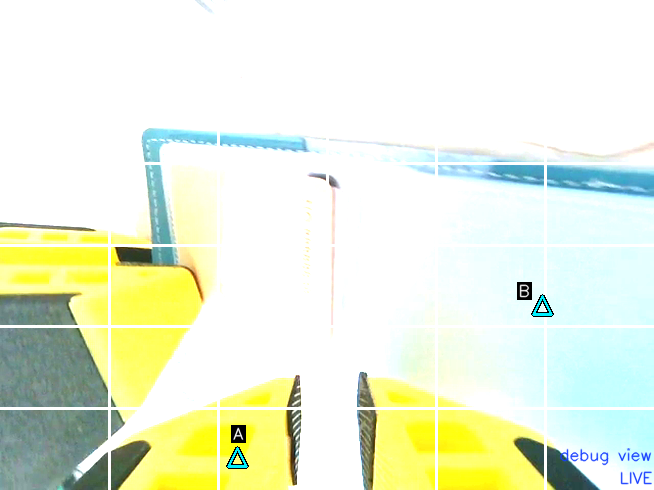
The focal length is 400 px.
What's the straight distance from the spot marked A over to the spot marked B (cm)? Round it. About 6 centimeters apart.
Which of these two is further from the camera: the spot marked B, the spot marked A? The spot marked B is further away.
